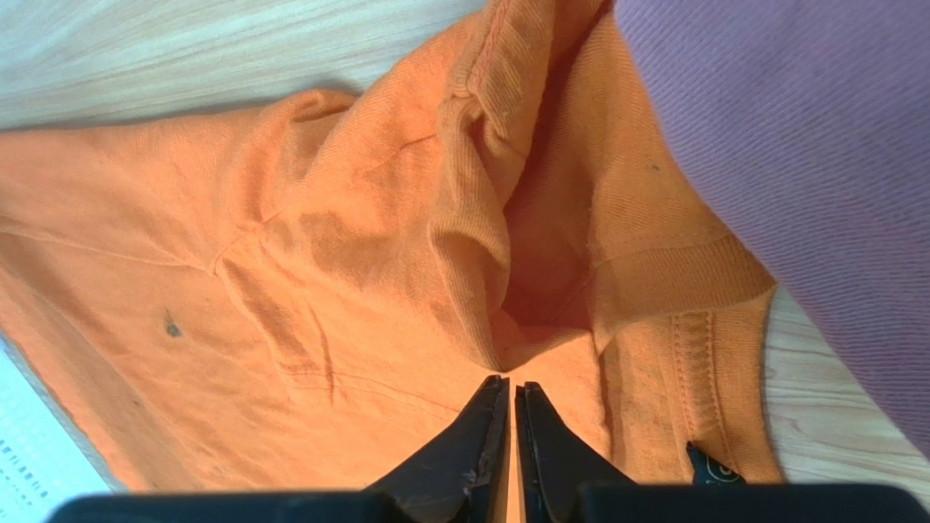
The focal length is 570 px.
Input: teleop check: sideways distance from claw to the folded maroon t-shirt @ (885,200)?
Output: Right 4.2cm.
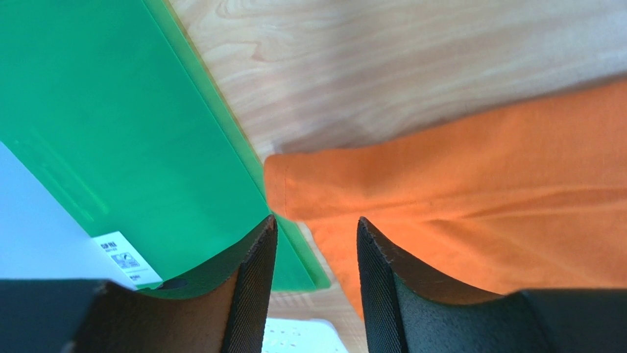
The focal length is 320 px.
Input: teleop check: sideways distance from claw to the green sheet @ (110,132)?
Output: Left 15.7cm.
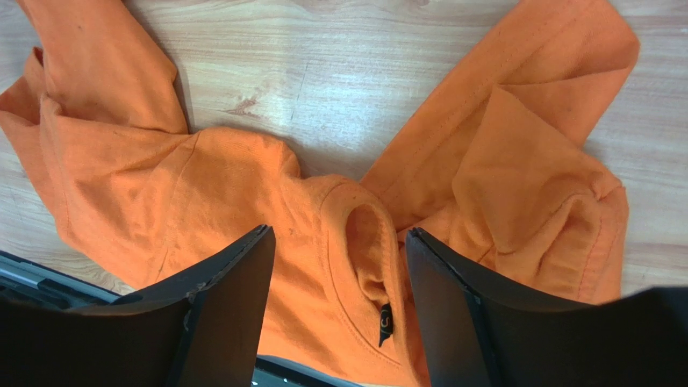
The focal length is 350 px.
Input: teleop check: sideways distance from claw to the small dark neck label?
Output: Right 2.7cm.
